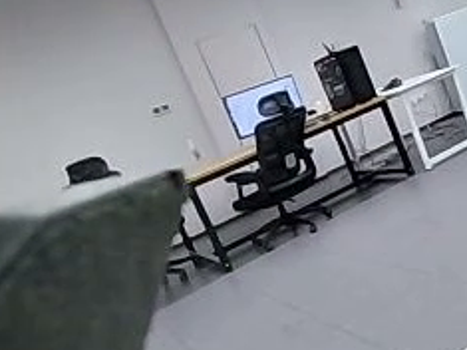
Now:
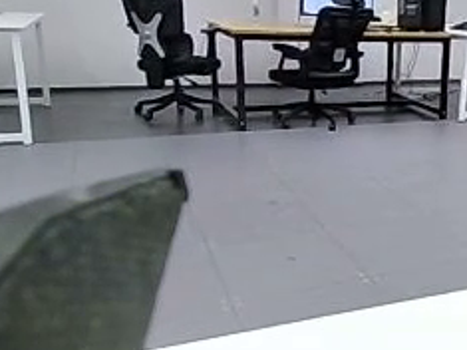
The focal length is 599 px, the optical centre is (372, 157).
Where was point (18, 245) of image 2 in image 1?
on the gripper
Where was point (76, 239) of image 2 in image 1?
on the gripper
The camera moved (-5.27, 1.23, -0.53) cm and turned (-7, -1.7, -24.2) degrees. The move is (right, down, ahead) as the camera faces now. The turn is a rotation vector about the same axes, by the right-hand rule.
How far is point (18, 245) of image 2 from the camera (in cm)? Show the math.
Match in image 1: it moves with the camera, so can't triangulate
Depth by eye ≈ 6.2 cm
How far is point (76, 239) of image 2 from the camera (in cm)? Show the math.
Match in image 1: it moves with the camera, so can't triangulate
Depth by eye ≈ 7.0 cm
